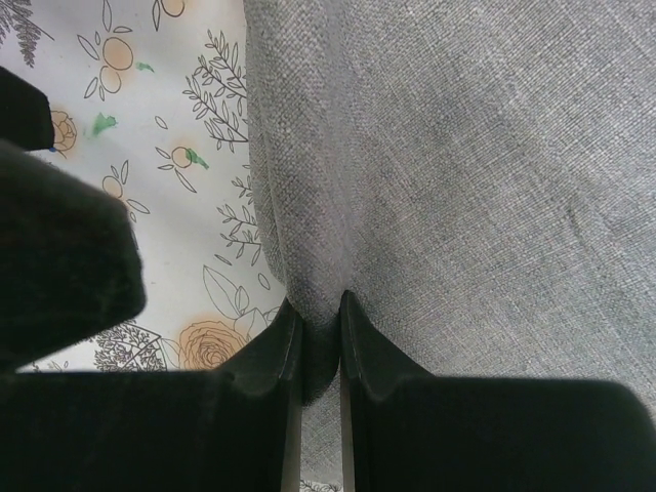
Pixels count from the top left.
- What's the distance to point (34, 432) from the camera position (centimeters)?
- approximately 3.2 centimeters
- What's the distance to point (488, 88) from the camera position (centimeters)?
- approximately 11.8 centimeters
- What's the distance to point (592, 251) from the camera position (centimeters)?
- approximately 12.5 centimeters
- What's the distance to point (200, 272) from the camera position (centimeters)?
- approximately 16.7 centimeters
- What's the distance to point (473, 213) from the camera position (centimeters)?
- approximately 13.0 centimeters
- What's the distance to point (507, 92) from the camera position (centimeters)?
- approximately 11.7 centimeters
